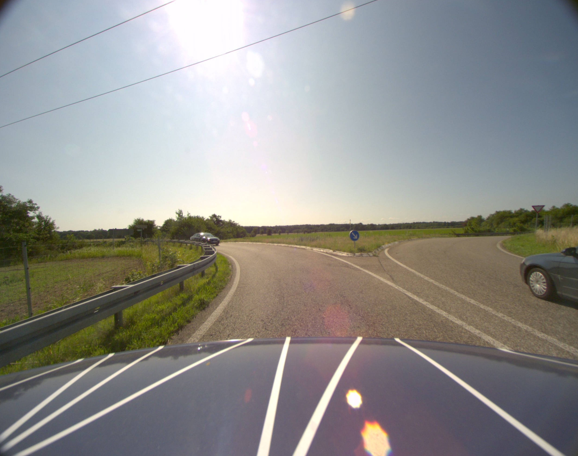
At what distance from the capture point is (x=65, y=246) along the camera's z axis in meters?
23.1

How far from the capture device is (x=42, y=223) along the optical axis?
2364 centimetres

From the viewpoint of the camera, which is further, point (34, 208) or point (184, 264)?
point (34, 208)

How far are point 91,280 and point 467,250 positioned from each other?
71.4ft

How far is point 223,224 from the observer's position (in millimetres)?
65617

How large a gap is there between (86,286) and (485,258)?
1879cm

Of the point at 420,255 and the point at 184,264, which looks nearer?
the point at 420,255

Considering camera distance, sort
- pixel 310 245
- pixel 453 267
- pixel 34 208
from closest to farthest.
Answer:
pixel 453 267, pixel 310 245, pixel 34 208

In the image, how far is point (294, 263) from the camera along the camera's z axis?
947 cm

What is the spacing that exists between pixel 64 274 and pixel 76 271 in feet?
3.72

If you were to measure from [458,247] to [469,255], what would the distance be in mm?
4551

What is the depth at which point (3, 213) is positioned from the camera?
1876cm

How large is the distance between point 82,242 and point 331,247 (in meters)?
29.9

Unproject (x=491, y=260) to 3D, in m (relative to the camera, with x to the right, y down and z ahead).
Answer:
(8.75, 1.40, 9.12)

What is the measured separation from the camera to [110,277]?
12399mm

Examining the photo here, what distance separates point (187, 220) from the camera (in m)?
51.7

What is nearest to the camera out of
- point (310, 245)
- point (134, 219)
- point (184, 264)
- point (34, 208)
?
point (184, 264)

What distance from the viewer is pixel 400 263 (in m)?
8.88

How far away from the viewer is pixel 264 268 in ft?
29.5

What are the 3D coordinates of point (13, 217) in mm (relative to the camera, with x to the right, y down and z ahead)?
(-24061, -927, 18472)

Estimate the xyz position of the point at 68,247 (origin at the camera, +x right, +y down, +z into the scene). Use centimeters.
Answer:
(-2410, 212, 2308)

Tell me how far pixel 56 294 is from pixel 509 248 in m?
22.7
